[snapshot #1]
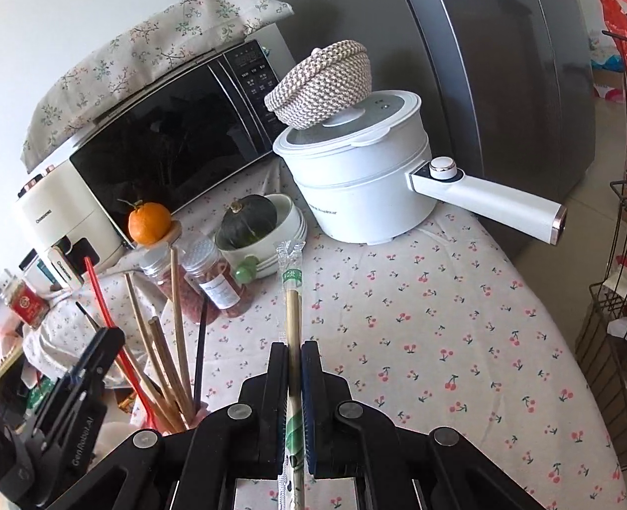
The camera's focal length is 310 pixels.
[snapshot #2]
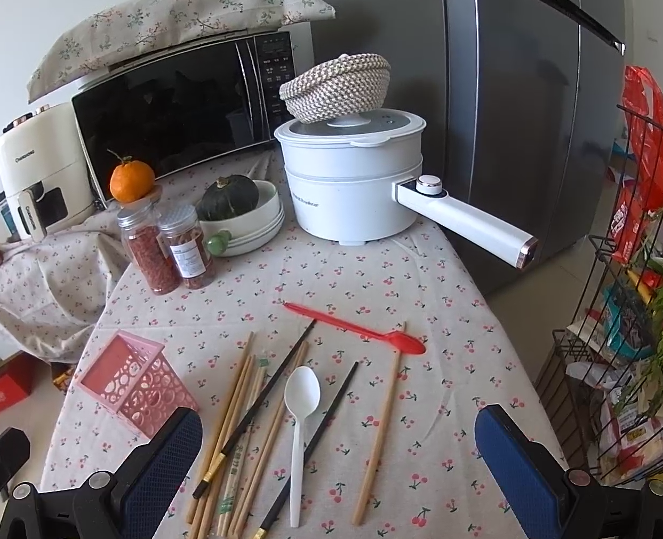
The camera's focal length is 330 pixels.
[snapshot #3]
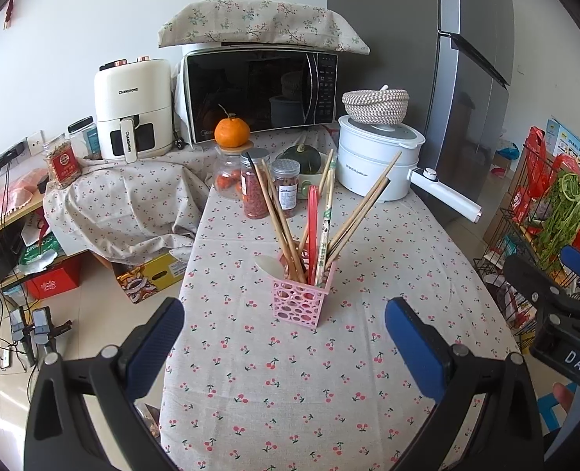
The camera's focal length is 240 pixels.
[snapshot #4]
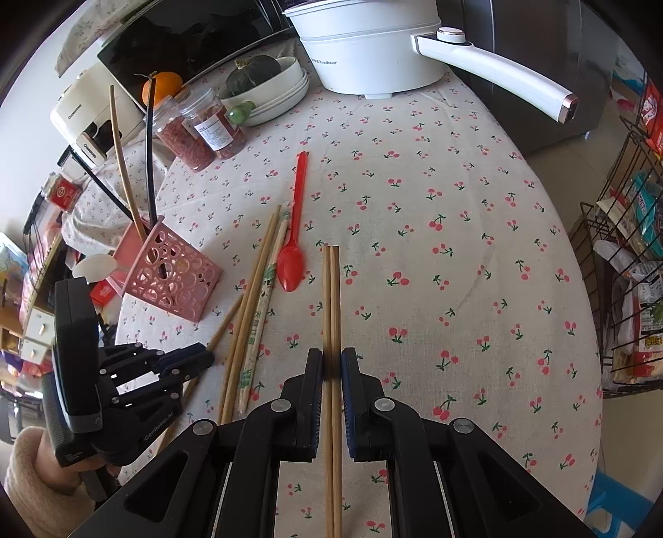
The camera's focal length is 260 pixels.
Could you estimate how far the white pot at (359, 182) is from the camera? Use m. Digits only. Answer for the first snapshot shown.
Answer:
0.388
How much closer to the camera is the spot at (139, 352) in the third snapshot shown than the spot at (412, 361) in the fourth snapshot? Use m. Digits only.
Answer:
0.110
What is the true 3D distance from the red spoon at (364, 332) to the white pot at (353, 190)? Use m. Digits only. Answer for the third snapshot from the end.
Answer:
0.198
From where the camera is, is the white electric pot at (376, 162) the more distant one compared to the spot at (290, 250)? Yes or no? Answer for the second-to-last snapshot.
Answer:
Yes.
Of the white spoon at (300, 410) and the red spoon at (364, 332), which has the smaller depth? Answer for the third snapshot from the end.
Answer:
white spoon
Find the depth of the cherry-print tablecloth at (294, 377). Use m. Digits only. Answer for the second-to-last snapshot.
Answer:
0.278
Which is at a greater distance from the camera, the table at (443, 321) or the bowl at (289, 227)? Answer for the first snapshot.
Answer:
bowl
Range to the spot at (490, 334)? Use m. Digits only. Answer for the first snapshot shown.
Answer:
0.286
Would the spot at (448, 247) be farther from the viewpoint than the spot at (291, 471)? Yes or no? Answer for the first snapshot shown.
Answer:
Yes.
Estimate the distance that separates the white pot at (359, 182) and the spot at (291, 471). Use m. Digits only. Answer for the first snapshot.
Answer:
0.348
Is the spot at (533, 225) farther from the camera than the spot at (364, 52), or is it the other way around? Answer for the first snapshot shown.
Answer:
spot at (364, 52)
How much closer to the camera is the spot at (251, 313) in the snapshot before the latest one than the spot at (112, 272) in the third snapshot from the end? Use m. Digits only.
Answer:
0.248
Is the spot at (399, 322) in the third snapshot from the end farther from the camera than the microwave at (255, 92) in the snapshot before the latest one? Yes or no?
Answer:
No.
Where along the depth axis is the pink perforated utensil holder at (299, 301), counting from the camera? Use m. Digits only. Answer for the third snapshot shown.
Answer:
0.304
